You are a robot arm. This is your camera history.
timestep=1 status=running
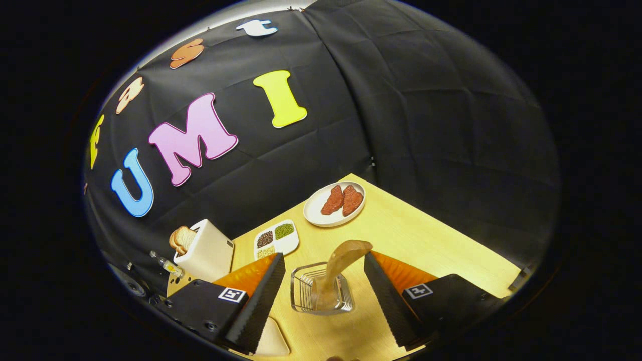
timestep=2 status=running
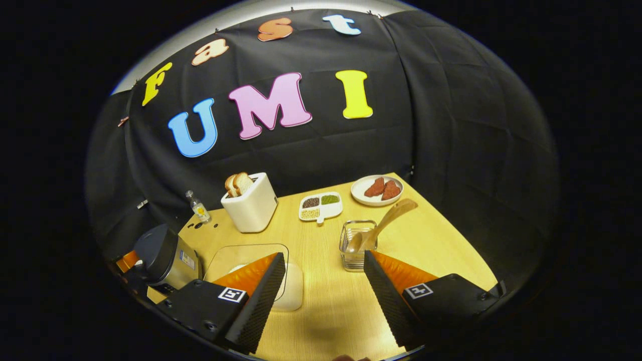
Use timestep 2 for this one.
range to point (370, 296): 24.2 centimeters
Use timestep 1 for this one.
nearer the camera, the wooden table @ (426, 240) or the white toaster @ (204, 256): The wooden table
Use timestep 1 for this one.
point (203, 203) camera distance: 53.0 centimeters
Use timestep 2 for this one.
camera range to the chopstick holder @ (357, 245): 29.8 centimeters
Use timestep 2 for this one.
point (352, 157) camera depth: 81.9 centimeters
